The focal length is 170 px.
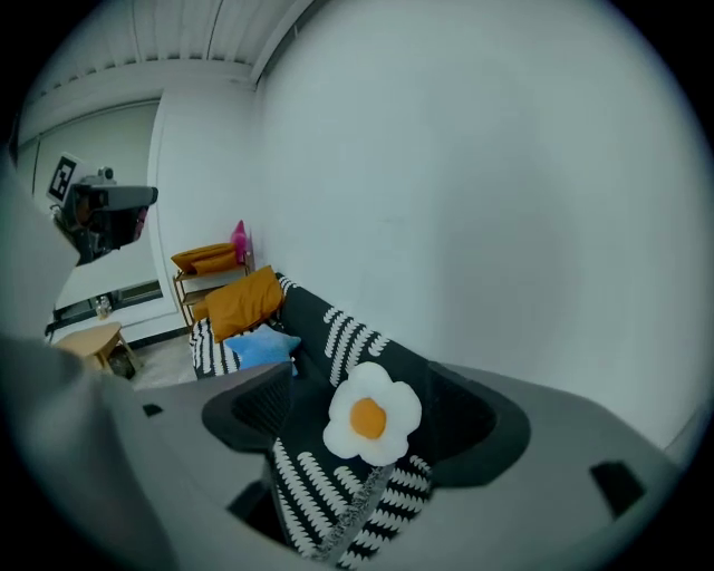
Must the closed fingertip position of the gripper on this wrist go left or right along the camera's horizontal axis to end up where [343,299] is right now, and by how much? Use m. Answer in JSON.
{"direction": "left", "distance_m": 0.049}

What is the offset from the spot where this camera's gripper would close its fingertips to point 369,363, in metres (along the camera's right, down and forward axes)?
(0.045, 0.181, 0.363)

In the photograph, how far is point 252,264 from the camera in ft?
4.894

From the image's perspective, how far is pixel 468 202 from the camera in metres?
0.293

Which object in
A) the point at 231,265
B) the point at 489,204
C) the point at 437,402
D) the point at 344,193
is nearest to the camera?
the point at 437,402

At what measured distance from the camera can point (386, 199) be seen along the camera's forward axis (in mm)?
435

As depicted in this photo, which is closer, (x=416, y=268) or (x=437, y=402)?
(x=437, y=402)

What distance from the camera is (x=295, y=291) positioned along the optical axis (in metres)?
0.929

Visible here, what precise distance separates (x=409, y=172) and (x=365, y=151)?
187 mm

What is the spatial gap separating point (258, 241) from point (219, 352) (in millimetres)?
1158

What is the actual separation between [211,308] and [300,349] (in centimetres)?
64.0

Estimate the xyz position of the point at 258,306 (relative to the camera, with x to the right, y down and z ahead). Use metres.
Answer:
(-0.590, 0.134, 0.921)

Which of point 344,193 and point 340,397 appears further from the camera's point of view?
point 344,193

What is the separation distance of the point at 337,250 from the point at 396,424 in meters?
0.594

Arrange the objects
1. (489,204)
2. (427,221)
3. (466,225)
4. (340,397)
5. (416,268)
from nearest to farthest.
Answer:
1. (489,204)
2. (466,225)
3. (427,221)
4. (416,268)
5. (340,397)

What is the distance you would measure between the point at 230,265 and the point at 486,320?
5.436 ft

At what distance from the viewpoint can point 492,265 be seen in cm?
28.5

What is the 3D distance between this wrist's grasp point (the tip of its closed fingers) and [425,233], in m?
0.365

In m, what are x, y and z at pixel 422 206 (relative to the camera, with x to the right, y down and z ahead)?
(0.157, -0.185, 0.369)

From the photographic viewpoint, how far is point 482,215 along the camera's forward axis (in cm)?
27.8

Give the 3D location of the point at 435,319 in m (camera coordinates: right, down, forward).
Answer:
(0.200, 0.091, 0.402)

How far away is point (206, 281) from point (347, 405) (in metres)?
1.740

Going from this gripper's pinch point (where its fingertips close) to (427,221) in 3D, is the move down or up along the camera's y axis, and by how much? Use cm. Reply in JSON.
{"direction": "up", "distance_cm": 20.1}

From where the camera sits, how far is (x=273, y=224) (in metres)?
1.115

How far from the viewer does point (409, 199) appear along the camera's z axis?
387 mm

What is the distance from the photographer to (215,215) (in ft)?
4.065
